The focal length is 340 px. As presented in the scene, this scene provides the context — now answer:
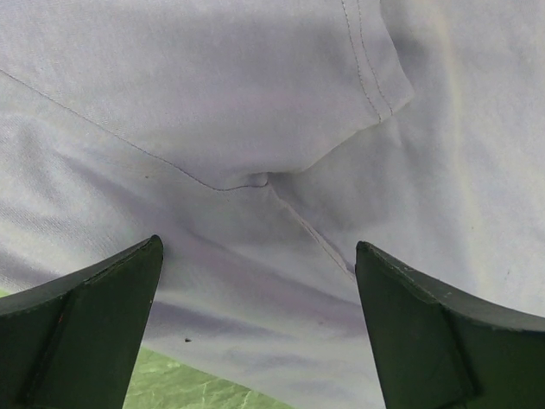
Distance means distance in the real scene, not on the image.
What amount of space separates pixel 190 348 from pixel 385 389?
122 millimetres

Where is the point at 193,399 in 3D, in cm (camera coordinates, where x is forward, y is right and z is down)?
(21.6, -5.1, 12.6)

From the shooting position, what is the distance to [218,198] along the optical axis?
0.534 feet

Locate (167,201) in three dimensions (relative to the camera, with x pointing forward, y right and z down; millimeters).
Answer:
(160, -50, -2)

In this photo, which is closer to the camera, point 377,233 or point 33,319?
point 33,319

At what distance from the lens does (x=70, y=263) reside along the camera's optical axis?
163 mm

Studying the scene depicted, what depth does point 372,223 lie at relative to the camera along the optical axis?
188 mm

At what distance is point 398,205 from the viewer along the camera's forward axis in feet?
0.614

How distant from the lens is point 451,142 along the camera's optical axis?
0.181 meters

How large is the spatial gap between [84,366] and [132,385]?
0.135m

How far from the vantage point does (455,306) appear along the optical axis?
0.078m

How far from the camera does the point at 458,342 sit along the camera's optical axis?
67 millimetres

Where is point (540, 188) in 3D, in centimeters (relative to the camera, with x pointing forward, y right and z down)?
(20.8, 16.6, -1.0)

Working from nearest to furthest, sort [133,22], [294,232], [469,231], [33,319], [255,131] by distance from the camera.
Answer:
[33,319] < [133,22] < [255,131] < [294,232] < [469,231]

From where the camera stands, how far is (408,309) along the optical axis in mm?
91

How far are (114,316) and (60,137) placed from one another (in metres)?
0.083

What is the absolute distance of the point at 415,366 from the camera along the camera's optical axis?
0.087m

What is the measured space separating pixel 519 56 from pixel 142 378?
273mm

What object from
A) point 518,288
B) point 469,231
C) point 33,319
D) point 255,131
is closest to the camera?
point 33,319

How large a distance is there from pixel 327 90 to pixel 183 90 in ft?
0.214

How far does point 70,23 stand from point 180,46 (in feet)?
0.133

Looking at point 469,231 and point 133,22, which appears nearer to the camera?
point 133,22

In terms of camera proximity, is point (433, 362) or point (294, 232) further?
point (294, 232)
